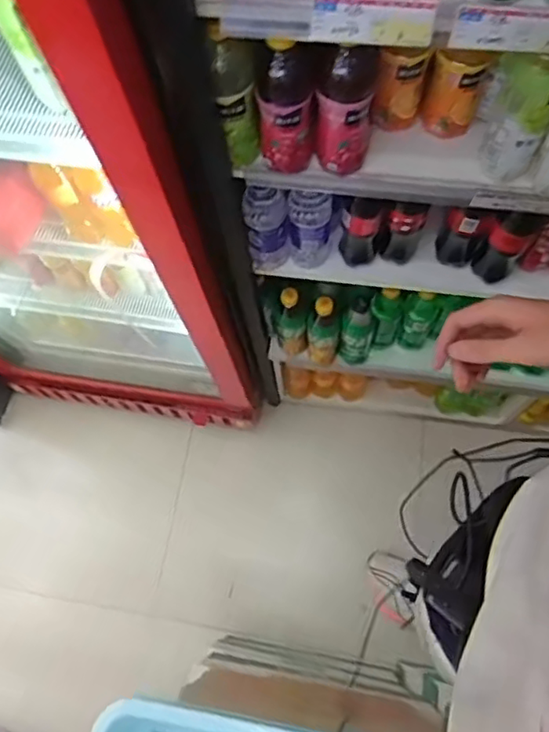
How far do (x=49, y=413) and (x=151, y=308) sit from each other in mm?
721

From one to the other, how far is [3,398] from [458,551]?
127.0cm

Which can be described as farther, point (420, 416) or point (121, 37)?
point (420, 416)

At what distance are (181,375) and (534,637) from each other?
113.2 cm

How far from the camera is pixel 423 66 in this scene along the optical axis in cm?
62.7

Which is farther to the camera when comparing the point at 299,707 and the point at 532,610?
the point at 299,707

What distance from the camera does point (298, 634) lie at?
162.6 centimetres

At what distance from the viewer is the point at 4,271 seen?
127.6 centimetres

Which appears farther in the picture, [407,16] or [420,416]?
[420,416]

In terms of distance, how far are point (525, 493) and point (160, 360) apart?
39.62 inches

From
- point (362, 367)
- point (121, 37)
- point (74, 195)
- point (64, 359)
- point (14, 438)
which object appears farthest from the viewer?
point (14, 438)

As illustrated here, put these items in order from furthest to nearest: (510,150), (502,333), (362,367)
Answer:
(362,367) → (510,150) → (502,333)

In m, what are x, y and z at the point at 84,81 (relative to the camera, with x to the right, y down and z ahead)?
(-0.159, -0.236, 0.484)

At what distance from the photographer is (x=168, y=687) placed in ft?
4.999

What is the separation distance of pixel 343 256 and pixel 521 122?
0.397m

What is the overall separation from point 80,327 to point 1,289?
0.629 ft

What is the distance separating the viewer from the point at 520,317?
0.531 m

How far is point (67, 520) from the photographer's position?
1.829 meters

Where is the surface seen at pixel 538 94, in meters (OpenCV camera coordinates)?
(0.258, -0.265, 0.572)

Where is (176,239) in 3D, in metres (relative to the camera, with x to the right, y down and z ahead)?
(-0.118, -0.154, 0.731)

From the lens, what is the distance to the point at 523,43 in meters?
0.493

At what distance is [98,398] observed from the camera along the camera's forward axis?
1.577 meters

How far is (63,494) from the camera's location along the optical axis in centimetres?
182.7
